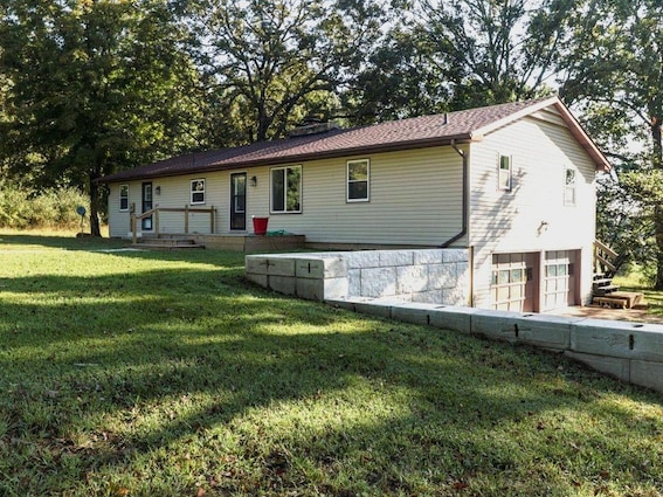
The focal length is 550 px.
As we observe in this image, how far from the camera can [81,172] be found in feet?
75.2

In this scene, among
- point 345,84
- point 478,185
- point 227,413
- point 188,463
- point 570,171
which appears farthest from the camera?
point 345,84

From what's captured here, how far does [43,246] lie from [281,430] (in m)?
12.7

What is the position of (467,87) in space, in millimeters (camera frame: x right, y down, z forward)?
(5718, -6806, 23137)

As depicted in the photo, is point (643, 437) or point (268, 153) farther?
point (268, 153)

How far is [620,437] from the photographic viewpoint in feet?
11.3

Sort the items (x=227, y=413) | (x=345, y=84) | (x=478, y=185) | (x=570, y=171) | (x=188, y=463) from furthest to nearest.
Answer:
(x=345, y=84), (x=570, y=171), (x=478, y=185), (x=227, y=413), (x=188, y=463)

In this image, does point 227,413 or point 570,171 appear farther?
point 570,171

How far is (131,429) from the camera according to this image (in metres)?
2.91

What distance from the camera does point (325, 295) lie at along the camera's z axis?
6.64 meters

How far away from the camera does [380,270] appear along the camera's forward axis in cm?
770

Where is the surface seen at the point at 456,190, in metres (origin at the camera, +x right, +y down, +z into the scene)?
(2.60, -1.22, 11.39)

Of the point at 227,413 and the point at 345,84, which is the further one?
the point at 345,84

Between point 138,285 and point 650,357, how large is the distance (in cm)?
551

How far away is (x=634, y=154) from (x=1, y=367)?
77.9ft

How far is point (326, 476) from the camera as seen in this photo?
8.75 ft

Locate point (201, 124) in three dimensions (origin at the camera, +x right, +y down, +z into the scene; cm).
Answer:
(-635, -607, 2675)

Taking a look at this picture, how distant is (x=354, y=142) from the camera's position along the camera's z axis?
1341 centimetres

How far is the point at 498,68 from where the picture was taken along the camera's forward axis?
76.3 ft

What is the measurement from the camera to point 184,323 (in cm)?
501

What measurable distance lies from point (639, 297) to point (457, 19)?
14.1 metres

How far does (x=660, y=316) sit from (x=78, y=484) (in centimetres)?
1391

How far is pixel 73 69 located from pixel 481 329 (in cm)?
2042
